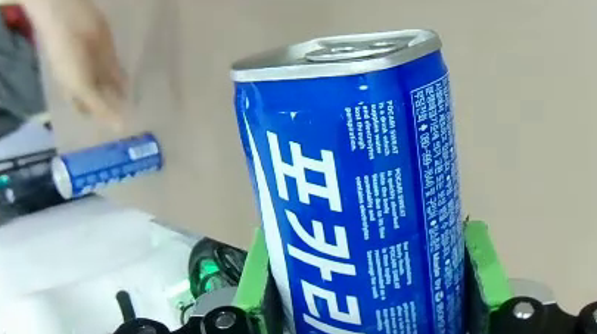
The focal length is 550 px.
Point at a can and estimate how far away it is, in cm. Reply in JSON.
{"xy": [344, 116], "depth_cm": 10.0}
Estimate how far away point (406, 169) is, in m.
0.104
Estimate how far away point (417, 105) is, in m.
0.104
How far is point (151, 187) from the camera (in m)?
0.678
